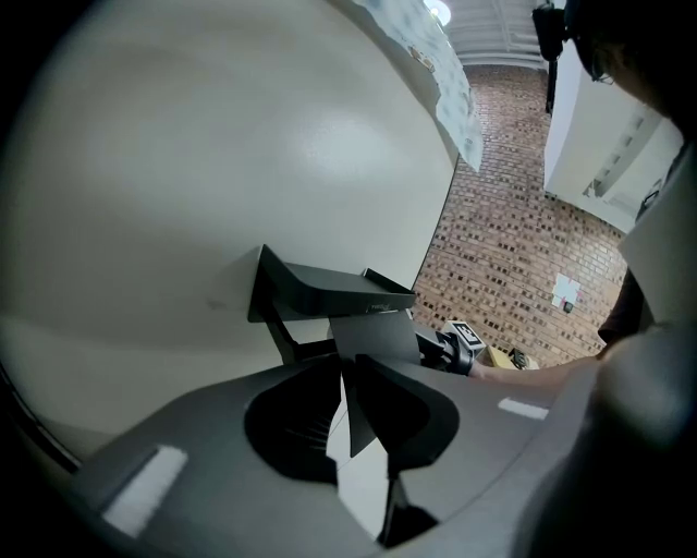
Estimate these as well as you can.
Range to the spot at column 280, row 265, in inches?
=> 5.3 in
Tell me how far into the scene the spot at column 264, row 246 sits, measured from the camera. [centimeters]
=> 15.9 cm
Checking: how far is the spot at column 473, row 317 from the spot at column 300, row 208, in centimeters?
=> 199.0 cm
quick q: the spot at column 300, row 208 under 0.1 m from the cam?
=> No
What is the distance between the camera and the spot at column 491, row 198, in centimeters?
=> 155.9 cm
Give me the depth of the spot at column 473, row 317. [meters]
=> 1.492 m
